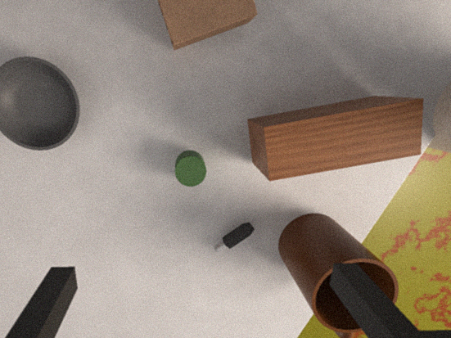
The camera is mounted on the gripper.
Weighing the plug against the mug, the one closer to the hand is the mug.
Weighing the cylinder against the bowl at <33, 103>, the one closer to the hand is the cylinder.
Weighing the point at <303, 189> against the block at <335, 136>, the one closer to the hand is the block at <335, 136>.
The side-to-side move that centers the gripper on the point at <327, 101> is one hundred thirty-six millimetres right.
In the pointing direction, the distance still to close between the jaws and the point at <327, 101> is two hundred twenty-four millimetres.
